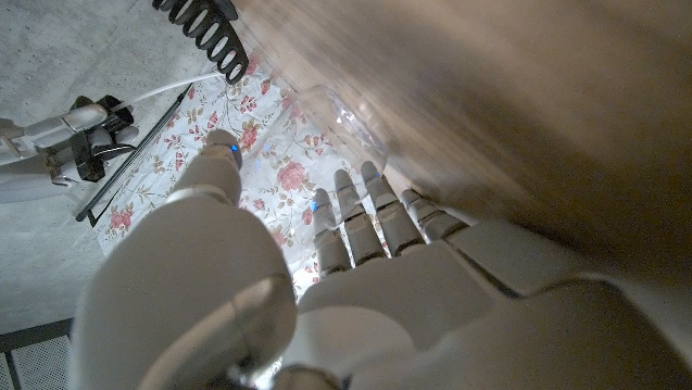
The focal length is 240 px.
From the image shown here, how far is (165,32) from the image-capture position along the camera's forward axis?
744mm

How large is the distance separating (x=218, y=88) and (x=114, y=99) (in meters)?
0.59

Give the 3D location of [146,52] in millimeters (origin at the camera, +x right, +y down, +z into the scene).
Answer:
(-617, -402, 742)

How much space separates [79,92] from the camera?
0.69 m

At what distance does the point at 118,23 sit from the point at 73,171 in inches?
25.44

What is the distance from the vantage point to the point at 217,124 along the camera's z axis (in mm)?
774

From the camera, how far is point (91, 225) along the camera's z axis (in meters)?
0.98

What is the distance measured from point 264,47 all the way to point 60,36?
2.414ft

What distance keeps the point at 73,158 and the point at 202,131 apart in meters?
0.56

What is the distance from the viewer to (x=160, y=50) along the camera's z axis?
2.505 feet

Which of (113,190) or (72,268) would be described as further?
(72,268)

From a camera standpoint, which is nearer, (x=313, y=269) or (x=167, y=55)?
(x=313, y=269)

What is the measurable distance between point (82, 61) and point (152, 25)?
0.20m

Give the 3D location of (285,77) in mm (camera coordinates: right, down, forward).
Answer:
(-85, -150, 339)

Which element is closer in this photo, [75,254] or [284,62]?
[284,62]

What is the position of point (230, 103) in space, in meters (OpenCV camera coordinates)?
(-0.368, -0.266, 0.768)

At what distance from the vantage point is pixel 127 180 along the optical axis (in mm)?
860

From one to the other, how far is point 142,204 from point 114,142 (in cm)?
71.7

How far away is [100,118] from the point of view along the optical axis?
24.5 cm

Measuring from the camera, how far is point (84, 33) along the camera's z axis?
0.63 m

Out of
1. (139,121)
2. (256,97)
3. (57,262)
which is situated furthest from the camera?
(57,262)

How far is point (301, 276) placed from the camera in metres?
0.62

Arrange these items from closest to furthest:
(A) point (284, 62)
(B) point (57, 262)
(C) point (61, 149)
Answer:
(A) point (284, 62), (C) point (61, 149), (B) point (57, 262)
